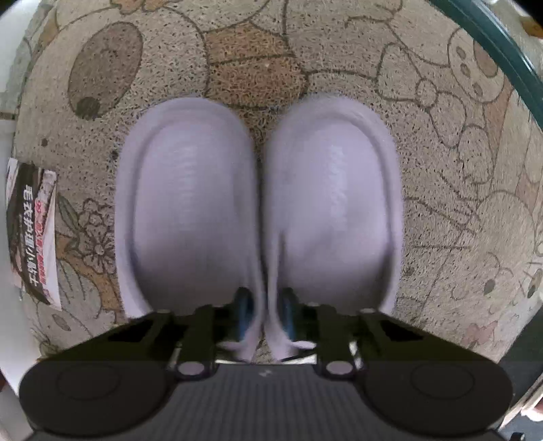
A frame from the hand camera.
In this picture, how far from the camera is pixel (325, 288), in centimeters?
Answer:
Estimated at 14.8 cm.
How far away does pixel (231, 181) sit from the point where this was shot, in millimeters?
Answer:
146 mm from the camera.
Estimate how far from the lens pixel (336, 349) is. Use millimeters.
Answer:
Roughly 66 mm.
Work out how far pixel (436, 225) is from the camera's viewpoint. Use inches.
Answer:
I'd estimate 8.1 in.
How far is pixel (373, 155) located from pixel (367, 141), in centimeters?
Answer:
1.0 cm
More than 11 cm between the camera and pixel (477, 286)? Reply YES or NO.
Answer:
YES
